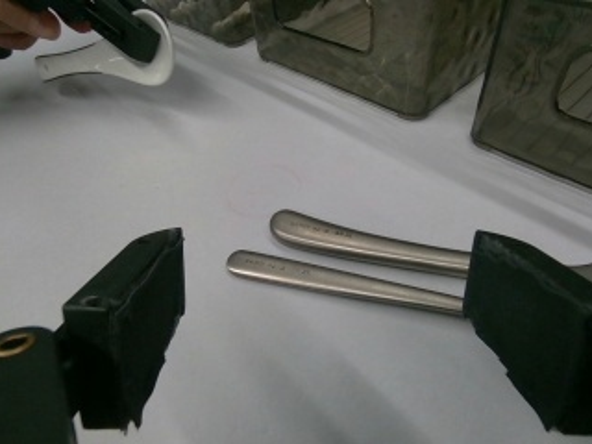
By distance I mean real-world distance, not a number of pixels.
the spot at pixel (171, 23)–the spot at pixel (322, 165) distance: 0.271 m.
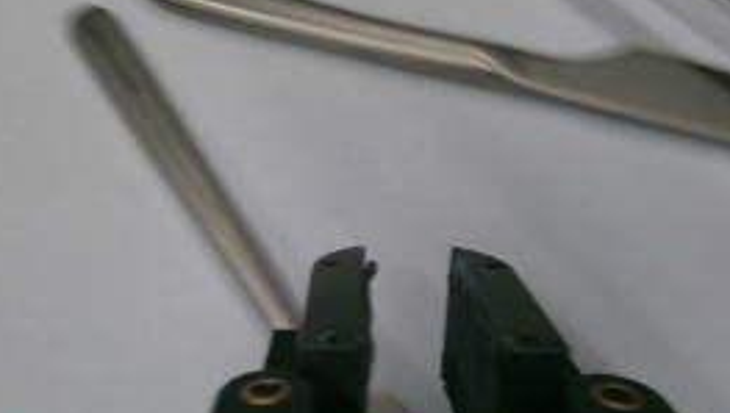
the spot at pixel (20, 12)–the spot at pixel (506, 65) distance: 0.142 m.
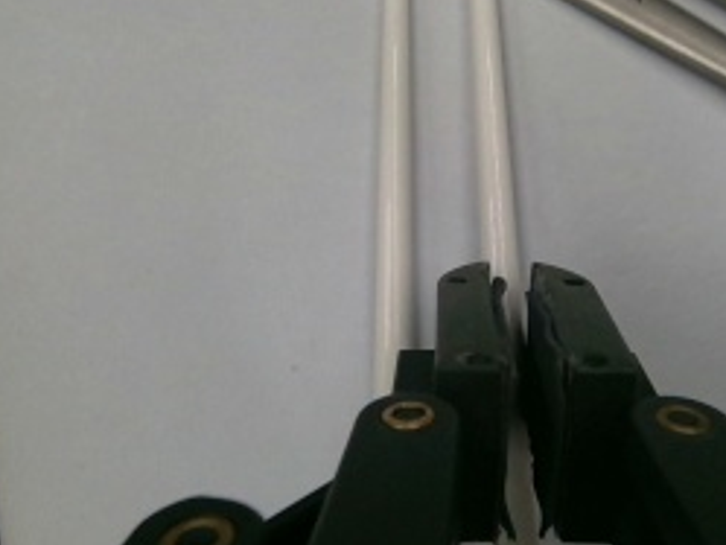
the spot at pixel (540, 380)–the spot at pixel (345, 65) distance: 0.084 m.
